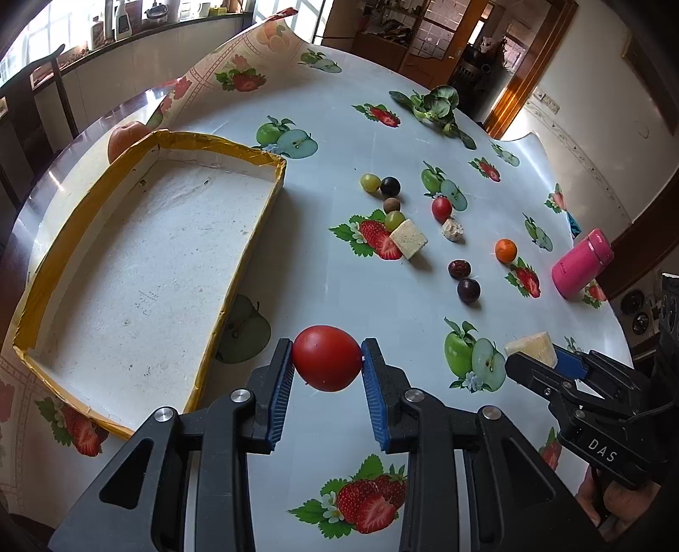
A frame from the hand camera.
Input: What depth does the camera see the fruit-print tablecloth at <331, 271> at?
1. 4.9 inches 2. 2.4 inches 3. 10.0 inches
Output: 3
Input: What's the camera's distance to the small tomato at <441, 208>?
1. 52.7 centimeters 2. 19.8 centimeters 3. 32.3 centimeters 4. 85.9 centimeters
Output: 3
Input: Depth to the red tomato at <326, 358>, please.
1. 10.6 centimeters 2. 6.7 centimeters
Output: 1
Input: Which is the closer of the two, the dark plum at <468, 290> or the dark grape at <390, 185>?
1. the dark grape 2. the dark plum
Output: 2
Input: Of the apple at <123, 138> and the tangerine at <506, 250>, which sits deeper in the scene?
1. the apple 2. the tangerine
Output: 2
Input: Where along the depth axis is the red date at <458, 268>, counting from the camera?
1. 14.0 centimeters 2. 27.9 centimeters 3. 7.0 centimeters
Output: 2
